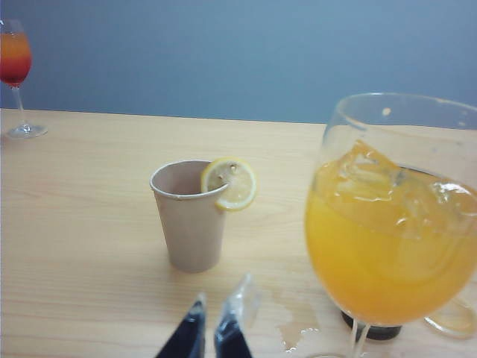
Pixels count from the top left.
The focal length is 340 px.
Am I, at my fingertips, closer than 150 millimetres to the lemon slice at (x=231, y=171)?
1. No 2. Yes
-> 1
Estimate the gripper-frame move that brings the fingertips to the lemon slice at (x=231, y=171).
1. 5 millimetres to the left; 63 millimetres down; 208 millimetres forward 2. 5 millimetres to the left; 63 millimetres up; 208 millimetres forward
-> 1
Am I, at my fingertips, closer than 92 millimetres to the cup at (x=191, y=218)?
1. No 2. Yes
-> 1
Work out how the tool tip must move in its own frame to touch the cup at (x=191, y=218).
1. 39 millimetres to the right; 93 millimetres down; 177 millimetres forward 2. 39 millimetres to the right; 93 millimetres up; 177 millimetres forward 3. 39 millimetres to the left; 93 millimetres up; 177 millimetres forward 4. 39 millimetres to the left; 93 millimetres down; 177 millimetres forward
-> 4
